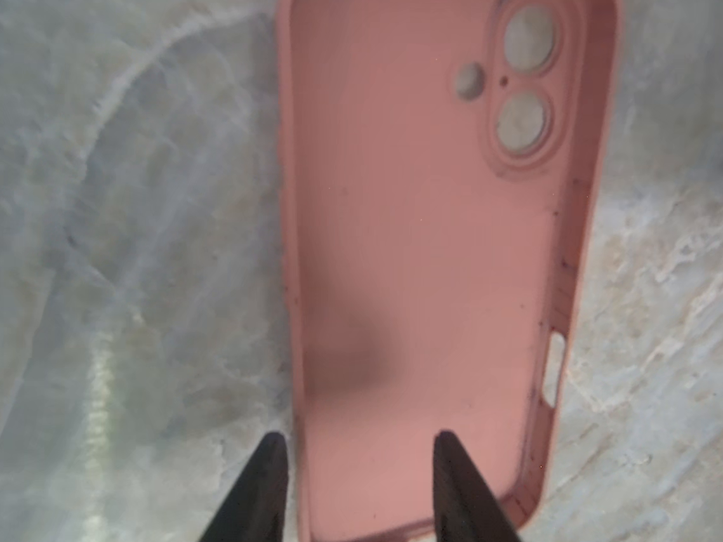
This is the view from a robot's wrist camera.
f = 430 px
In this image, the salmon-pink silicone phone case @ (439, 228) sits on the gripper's right.
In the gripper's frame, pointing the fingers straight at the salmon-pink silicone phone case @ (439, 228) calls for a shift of 2.1cm right and 3.6cm up.
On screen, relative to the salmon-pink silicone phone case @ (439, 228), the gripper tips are lower.
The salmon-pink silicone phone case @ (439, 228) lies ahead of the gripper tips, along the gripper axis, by 3.2cm.
